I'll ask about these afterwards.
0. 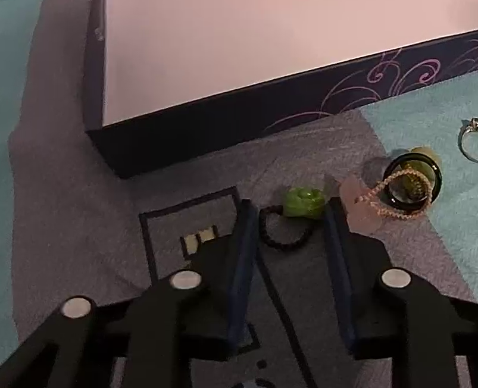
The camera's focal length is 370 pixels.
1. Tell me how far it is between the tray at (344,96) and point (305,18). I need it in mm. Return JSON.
{"value_mm": 73}
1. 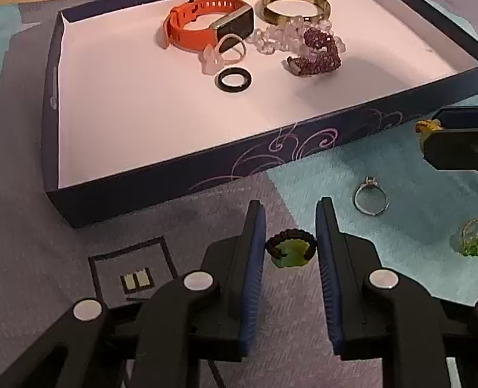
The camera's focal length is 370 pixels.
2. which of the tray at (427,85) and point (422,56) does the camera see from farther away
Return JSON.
{"value": "point (422,56)"}
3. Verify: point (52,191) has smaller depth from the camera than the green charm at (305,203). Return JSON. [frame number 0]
{"value": false}
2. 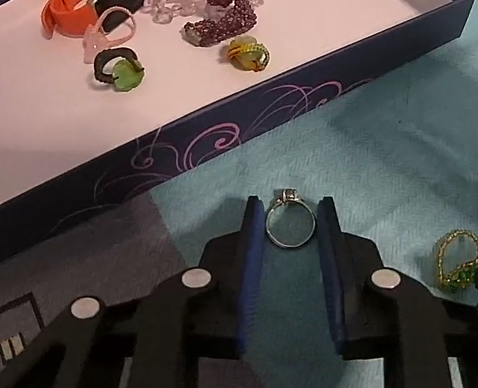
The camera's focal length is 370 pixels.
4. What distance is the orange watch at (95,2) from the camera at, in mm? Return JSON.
{"value_mm": 166}
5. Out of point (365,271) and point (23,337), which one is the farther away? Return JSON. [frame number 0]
{"value": "point (23,337)"}
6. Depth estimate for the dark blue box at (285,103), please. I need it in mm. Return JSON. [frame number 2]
{"value_mm": 136}
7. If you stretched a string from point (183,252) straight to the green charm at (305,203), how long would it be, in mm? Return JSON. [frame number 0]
{"value_mm": 47}
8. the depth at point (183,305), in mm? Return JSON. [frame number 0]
{"value_mm": 80}
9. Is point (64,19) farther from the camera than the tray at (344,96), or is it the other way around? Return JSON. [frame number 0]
{"value": "point (64,19)"}
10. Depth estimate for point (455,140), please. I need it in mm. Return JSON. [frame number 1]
{"value_mm": 132}
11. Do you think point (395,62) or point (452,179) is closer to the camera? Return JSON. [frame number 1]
{"value": "point (452,179)"}
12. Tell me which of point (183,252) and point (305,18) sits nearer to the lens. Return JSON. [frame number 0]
{"value": "point (183,252)"}
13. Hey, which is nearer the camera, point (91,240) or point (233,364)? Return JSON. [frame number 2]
{"value": "point (233,364)"}
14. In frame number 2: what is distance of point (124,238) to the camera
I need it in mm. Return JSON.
{"value_mm": 133}
